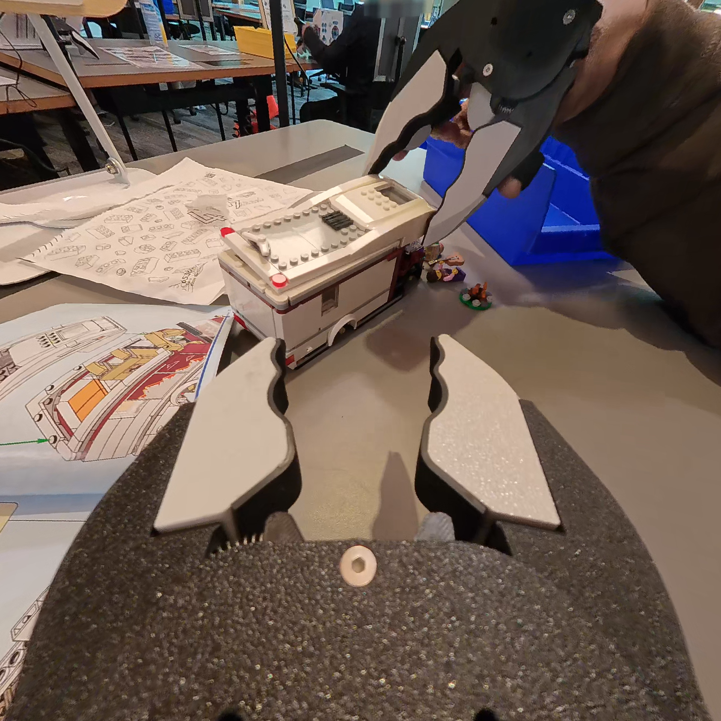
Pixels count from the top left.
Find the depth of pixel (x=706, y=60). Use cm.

About 19.2 cm from the camera.

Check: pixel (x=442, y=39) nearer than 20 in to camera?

Yes

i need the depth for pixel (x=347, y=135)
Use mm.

Its depth is about 624 mm.

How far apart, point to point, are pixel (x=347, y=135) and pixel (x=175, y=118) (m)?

3.910 m or so.

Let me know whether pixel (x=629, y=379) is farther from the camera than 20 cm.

Yes

